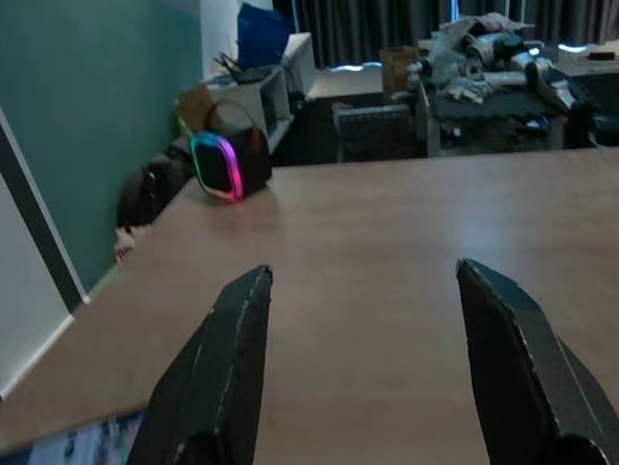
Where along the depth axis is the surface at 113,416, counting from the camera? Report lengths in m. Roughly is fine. 0.35m.
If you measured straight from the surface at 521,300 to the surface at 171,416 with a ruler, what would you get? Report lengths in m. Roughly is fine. 0.06m.
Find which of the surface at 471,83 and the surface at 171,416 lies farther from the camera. The surface at 471,83.
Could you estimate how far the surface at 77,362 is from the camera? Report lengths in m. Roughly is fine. 0.40m.
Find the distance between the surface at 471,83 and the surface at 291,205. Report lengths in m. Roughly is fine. 1.22m.
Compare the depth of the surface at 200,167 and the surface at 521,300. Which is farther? The surface at 200,167.
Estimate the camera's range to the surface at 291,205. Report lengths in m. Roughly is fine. 0.59m.
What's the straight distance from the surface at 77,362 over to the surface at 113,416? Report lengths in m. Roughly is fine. 0.08m.
